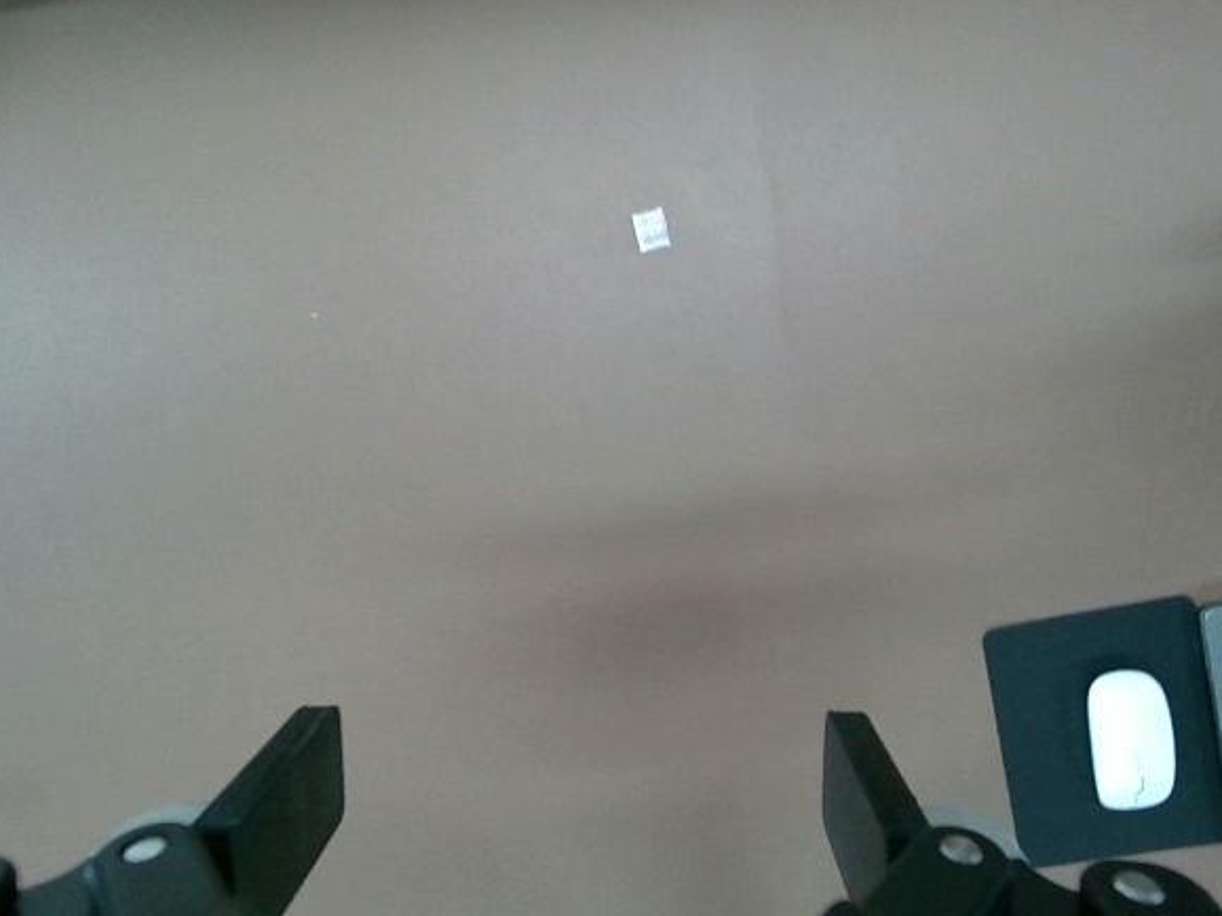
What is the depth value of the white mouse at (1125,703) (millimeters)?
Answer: About 628 millimeters.
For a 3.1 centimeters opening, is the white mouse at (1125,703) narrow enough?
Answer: No.
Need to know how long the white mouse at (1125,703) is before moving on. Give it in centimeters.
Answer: About 11.4 centimeters.
